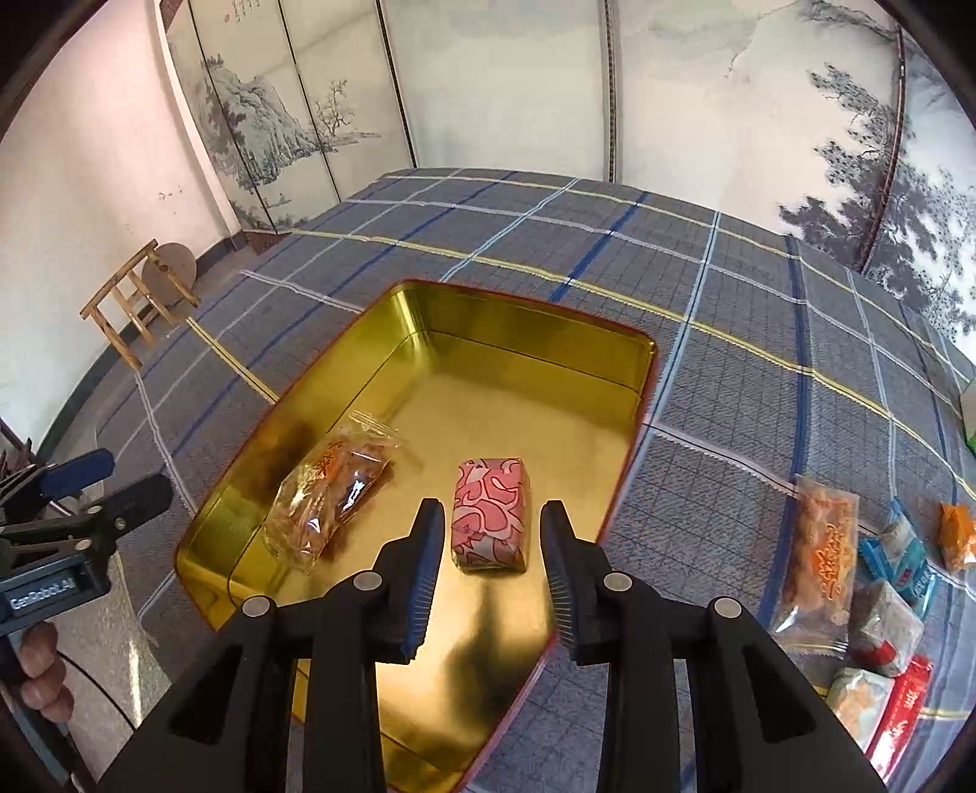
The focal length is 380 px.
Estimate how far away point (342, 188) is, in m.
1.056
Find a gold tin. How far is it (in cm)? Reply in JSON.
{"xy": [537, 341], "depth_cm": 23.4}
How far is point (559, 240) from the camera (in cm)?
34.8
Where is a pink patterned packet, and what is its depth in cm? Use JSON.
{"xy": [491, 515], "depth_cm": 16.0}
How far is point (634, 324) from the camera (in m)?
0.260
